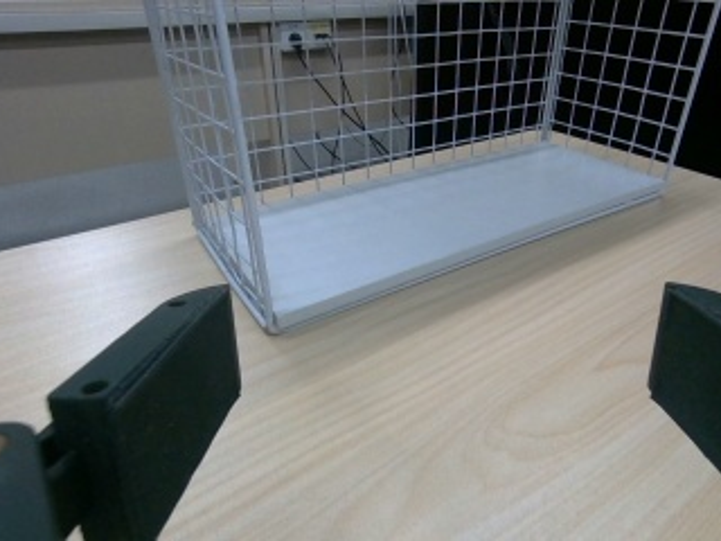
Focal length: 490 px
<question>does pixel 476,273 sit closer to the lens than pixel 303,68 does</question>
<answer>yes</answer>
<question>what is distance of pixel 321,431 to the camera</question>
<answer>22.6cm</answer>
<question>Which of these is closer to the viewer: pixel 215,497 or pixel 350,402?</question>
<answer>pixel 215,497</answer>
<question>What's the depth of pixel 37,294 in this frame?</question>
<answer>33.9cm</answer>
